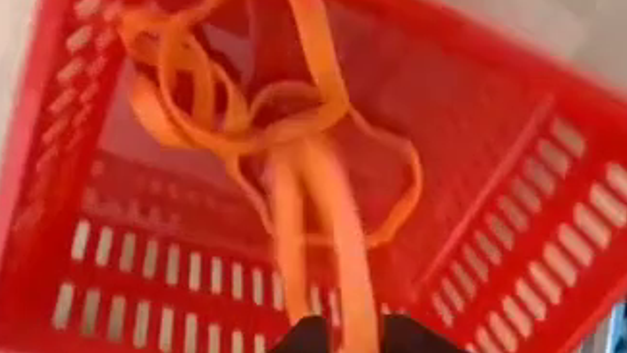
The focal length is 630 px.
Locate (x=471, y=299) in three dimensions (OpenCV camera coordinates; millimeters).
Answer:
(53, 41, 207)

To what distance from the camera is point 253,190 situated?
0.19 meters

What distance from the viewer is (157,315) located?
172 millimetres

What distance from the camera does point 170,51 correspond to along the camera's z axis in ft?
0.52

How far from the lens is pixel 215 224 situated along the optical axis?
0.20m

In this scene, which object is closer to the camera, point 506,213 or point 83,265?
point 83,265

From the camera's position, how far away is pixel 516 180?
20.1 cm

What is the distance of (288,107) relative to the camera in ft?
0.58

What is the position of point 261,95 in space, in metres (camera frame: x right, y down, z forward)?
(-0.015, -0.022, 0.175)

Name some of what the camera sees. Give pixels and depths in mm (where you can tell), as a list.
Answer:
- orange band (355, 311)
- red basket (442, 122): 193 mm

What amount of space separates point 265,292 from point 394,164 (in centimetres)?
5.8

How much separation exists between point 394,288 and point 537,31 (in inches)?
3.82

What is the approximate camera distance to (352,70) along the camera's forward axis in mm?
181

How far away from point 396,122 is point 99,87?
3.37 inches

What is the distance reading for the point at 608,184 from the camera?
0.17 m

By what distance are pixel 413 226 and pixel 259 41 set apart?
83 millimetres

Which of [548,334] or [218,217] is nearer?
[548,334]

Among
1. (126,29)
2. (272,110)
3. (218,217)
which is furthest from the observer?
(218,217)
